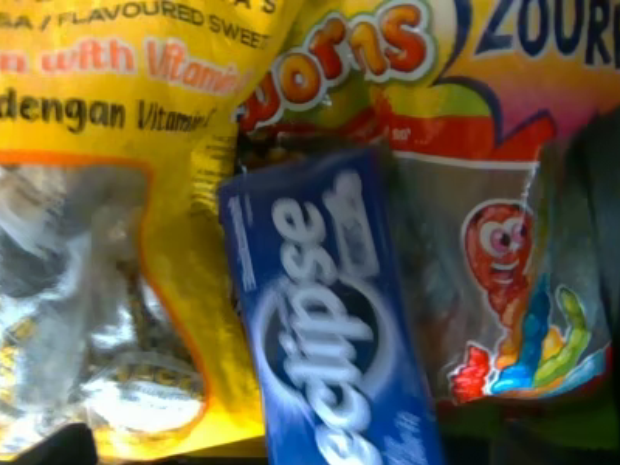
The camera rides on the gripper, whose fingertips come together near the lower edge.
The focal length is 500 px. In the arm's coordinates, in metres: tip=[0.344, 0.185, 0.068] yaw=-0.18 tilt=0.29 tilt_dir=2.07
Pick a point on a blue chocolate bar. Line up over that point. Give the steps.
Blue chocolate bar: pixel (354, 444)
Going straight down, the gripper lands at: (297, 423)
Offset right in the image ≈ 0.013 m
Offset up in the image ≈ -0.004 m
Image right, in the arm's axes = (cos(yaw), sin(yaw)) = (cos(-0.18), sin(-0.18)) = (0.984, -0.179)
Image up, in the arm's axes = (-sin(yaw), cos(yaw)) = (0.179, 0.984)
Move = offset right * image right + offset up * image up = 0.013 * (0.984, -0.179) + (-0.004) * (0.179, 0.984) = (0.012, -0.006) m
Target = tip + move = (0.344, 0.185) + (0.012, -0.006) = (0.356, 0.179) m
Length of the move = sqrt(0.012^2 + (-0.006)^2) = 0.013 m
Lined up already (within 0.02 m)? 0.013 < 0.02, so yes
